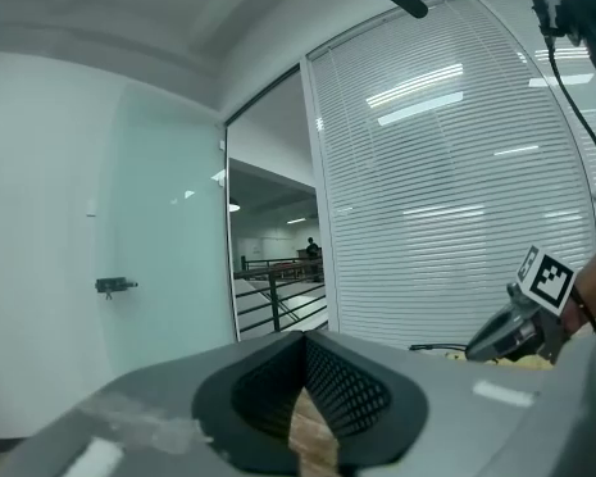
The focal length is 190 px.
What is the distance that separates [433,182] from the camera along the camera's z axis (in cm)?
64.5

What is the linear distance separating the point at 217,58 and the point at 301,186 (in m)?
1.959

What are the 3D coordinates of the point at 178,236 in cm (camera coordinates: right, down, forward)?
(-78.9, -0.7, 115.7)

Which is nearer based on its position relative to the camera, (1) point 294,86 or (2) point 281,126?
(1) point 294,86

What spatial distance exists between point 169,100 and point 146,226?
38.53 inches

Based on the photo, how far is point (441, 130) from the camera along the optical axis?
0.607 metres

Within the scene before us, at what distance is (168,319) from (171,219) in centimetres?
64.5

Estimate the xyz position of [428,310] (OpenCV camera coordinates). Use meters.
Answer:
(0.510, 0.287, 0.656)

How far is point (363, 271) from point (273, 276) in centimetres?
147.2

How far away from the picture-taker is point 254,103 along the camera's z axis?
1279 millimetres

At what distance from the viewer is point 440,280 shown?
0.637 metres

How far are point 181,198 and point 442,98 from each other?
5.132 ft

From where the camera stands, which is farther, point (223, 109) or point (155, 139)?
point (223, 109)

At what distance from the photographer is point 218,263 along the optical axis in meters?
1.378

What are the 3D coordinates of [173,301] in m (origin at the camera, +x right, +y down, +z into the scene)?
(-0.792, 0.415, 1.083)

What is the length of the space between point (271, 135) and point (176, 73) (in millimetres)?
1301

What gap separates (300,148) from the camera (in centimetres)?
275.4

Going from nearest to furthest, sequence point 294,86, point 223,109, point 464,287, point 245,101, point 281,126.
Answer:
point 464,287 < point 245,101 < point 223,109 < point 294,86 < point 281,126

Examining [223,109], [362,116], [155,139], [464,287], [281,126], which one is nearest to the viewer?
[464,287]

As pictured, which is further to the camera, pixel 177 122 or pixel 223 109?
pixel 223 109

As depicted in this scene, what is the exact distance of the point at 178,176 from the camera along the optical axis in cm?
117.2

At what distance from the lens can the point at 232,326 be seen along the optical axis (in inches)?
55.36

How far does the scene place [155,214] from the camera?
3.423 feet
